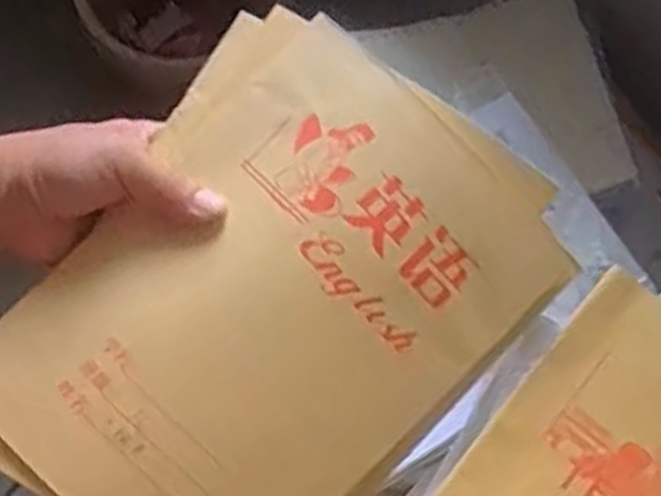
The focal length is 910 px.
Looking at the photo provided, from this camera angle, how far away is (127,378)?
1.432 ft

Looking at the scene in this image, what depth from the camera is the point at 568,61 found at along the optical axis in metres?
0.694

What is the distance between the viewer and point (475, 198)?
0.447m

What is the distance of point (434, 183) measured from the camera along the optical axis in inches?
17.55

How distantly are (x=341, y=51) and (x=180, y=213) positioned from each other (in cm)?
11.3

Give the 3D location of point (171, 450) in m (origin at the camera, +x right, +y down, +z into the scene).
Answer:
(-0.076, 0.097, 0.434)

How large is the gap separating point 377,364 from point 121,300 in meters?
0.127

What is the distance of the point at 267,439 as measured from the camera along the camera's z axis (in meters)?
0.442

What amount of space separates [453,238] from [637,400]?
12.7cm

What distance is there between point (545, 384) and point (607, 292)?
59 millimetres

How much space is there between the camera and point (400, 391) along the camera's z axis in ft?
1.466

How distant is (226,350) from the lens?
1.443 feet

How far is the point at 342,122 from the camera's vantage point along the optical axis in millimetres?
449

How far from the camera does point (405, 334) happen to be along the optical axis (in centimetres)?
44.4

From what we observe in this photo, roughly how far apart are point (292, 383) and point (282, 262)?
59 millimetres

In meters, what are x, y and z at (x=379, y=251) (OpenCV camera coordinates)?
(0.024, 0.002, 0.442)

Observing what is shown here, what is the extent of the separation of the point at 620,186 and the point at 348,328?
0.324 m

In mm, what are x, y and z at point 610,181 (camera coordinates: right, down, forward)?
(209, -50, 674)
